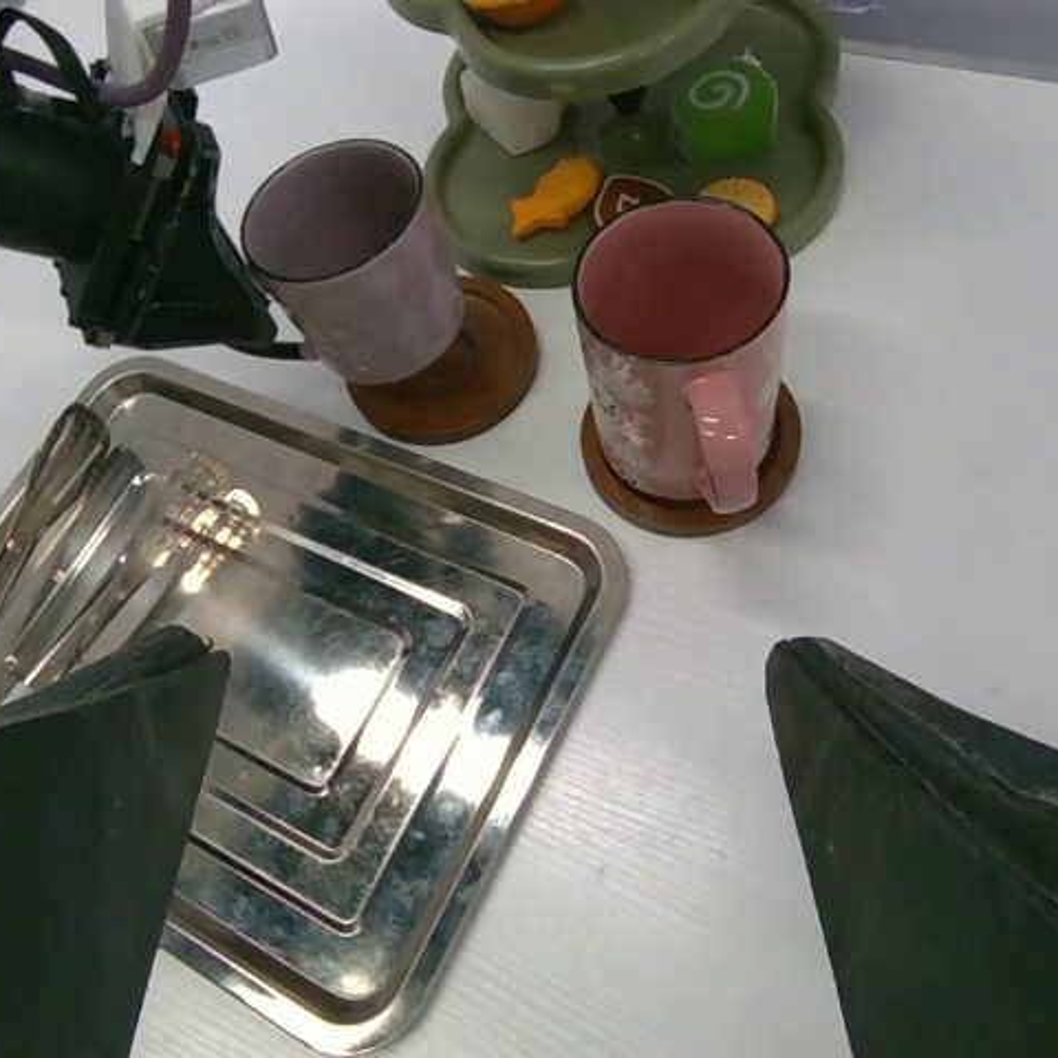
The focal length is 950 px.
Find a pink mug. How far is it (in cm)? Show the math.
Position in the image: (682, 270)
Edge pixels: (663, 498), (689, 200)
Apparent size = sqrt((689 - 663)^2 + (498 - 200)^2) = 299 px
True size: about 13.2 cm
Distance = focal length * true size / apparent size = 950 * 13.2 / 299 = 41.9 cm
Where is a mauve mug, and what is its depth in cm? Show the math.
Position in the image: (342, 241)
Edge pixels: (304, 155), (414, 374)
Apparent size = sqrt((414 - 304)^2 + (374 - 155)^2) = 245 px
True size: about 11.3 cm
Distance = focal length * true size / apparent size = 950 * 11.3 / 245 = 43.8 cm
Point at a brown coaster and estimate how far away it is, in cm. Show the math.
Position in the image: (435, 408)
Edge pixels: (389, 435), (526, 311)
Apparent size = sqrt((526 - 389)^2 + (435 - 311)^2) = 185 px
True size: about 10.3 cm
Distance = focal length * true size / apparent size = 950 * 10.3 / 185 = 52.9 cm
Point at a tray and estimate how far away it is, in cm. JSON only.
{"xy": [408, 596], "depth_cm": 47.1}
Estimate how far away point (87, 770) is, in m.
0.103
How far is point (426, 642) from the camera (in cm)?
45.8
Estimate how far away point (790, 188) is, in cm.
54.2
